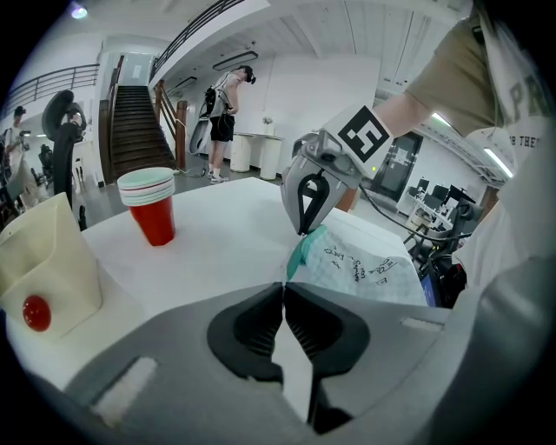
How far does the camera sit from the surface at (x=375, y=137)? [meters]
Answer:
0.122 m
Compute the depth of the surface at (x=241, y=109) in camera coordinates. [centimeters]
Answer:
231.0 cm
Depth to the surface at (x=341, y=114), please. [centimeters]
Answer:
11.8 cm
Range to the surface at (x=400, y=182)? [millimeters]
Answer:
3202 mm
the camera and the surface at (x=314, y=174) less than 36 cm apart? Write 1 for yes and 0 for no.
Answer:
1
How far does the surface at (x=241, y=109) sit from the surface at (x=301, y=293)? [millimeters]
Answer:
3419 mm
